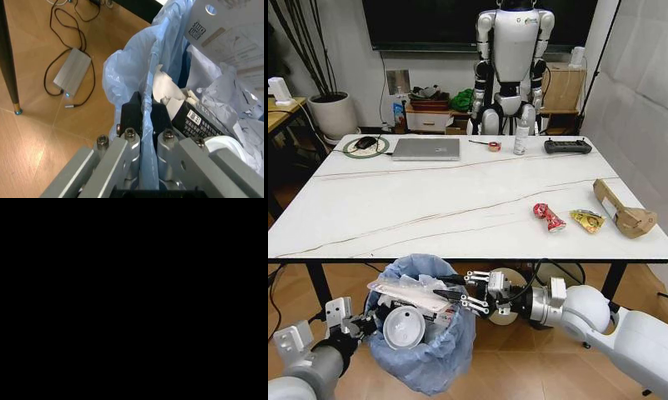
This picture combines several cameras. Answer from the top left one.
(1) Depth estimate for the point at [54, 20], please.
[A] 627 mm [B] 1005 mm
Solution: [B]
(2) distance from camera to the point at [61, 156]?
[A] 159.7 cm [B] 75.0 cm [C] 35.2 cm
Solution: [B]
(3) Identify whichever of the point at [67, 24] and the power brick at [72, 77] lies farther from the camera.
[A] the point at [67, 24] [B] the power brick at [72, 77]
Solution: [A]
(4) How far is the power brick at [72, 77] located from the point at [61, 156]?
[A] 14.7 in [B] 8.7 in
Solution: [A]
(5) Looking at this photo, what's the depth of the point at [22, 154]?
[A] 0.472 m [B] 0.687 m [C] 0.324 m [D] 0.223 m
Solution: [B]
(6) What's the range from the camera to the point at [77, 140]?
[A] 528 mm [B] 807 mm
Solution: [B]
